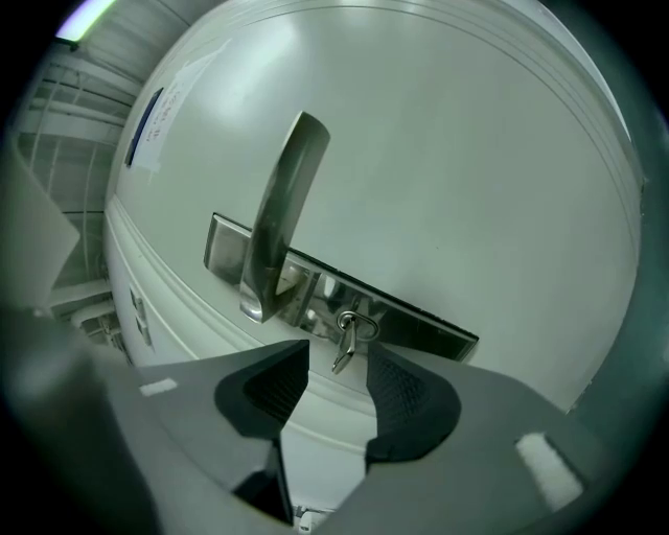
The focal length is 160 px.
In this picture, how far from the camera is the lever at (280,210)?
7.6 centimeters
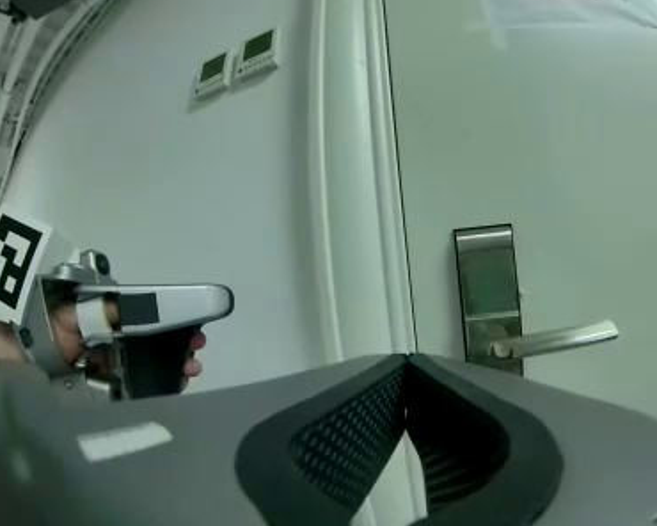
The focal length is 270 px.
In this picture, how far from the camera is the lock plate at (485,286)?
27.1 centimeters
